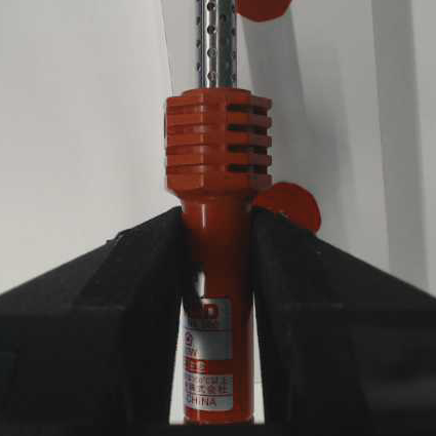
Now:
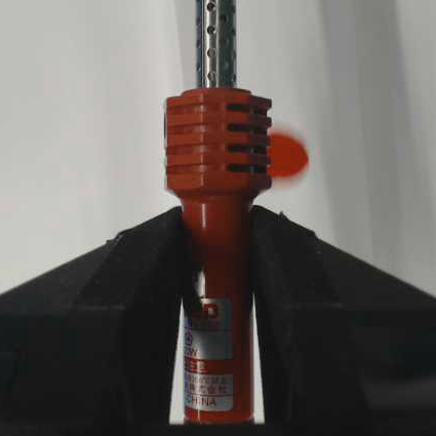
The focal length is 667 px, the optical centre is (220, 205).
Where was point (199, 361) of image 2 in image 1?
moved
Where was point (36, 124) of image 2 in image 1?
[4, 177]
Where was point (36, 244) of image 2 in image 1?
hidden
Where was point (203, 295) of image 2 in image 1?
moved
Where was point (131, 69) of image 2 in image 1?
[110, 116]
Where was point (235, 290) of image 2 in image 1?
moved
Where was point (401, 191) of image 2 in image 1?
[418, 254]
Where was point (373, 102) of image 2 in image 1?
[387, 153]
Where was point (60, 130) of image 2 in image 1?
[31, 184]
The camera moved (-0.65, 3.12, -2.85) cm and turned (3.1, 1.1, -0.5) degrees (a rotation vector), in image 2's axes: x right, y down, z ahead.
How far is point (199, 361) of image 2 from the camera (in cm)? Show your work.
Same point in image 1: it moved, so can't triangulate
Estimated depth ≈ 14.6 cm
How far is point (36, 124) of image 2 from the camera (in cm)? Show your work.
Same point in image 1: (4, 177)
Lens distortion: small
With the camera's turn undone = (4, 177) rotated by (-3.1, -1.1, 0.5) degrees = (-10, 211)
Shift in y = 211 - 124 = 87 px
Pixels from centre = 211 - 205 = 6 px
Depth = (focal length × move down - pixels from centre × move ahead) / shift = (667 × 3.12 - 6 × (-2.85)) / 87 = (2081.04 - (-17.1)) / 87 = 2098.14 / 87 = 24.1 cm
